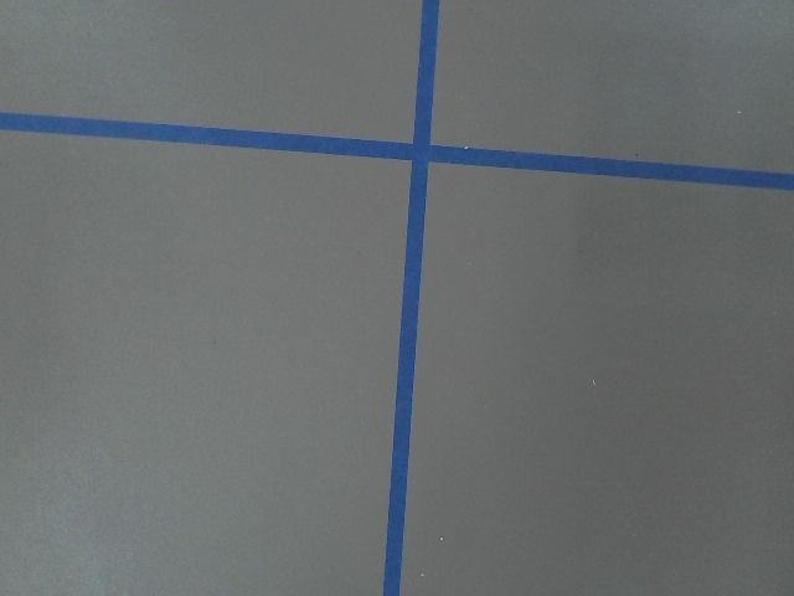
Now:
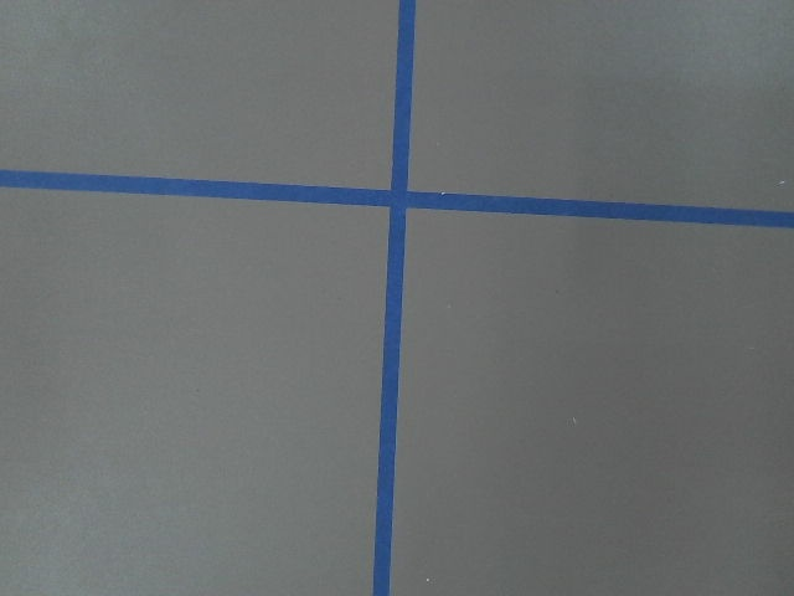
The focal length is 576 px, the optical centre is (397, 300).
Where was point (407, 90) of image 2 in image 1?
[431, 42]
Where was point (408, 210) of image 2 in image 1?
[430, 164]
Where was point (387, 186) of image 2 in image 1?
[410, 140]
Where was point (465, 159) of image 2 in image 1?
[488, 114]
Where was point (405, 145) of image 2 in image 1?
[427, 99]
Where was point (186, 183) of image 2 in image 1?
[206, 131]
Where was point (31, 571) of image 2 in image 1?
[43, 522]
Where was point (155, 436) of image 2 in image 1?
[171, 387]
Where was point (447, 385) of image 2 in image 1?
[465, 341]
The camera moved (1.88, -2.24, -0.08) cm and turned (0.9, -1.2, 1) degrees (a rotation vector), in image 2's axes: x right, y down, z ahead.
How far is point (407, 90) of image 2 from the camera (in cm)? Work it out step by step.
Same point in image 1: (431, 42)
Lens distortion: small
Corrected for the turn = (431, 42) rotated by (-0.9, 1.2, -1) degrees = (438, 52)
Shift in y = 52 - 90 = -38 px
Pixels from centre = 52 - 300 = -248 px
Depth = (focal length * move down - pixels from centre * move ahead) / shift = (576 * (-2.24) - (-248) * (-0.08)) / (-38) = (-1290.24 - 19.84) / (-38) = -1310.08 / (-38) = 34.5 cm
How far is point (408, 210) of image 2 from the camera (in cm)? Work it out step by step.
Same point in image 1: (430, 164)
Lens distortion: small
Corrected for the turn = (430, 164) rotated by (-0.9, 1.2, -1) degrees = (440, 173)
Shift in y = 173 - 210 = -37 px
Pixels from centre = 173 - 300 = -127 px
Depth = (focal length * move down - pixels from centre * move ahead) / shift = (576 * (-2.24) - (-127) * (-0.08)) / (-37) = (-1290.24 - 10.16) / (-37) = -1300.4 / (-37) = 35.1 cm
